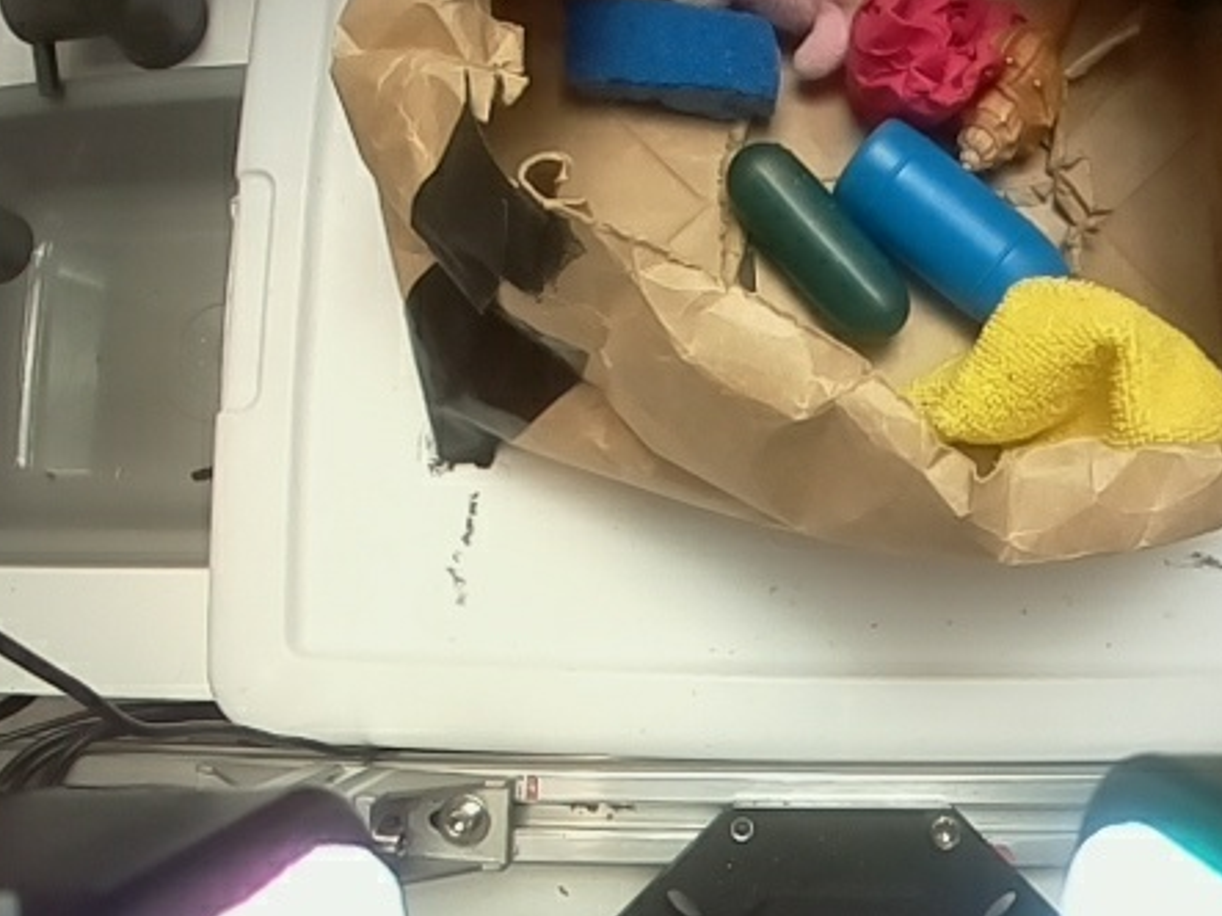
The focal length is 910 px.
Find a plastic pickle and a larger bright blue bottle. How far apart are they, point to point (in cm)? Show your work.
Plastic pickle: pixel (817, 244), depth ≈ 27.1 cm
Larger bright blue bottle: pixel (947, 219), depth ≈ 26.5 cm
Offset across the image ≈ 3.8 cm
Depth offset = 27.1 - 26.5 = 0.6 cm
Total distance = √(offset across the image² + depth offset²) = √(3.8² + 0.6²) = 3.8 cm
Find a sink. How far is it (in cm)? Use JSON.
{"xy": [37, 371], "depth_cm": 29.9}
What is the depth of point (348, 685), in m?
0.280
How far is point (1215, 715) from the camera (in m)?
0.278
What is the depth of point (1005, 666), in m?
0.281
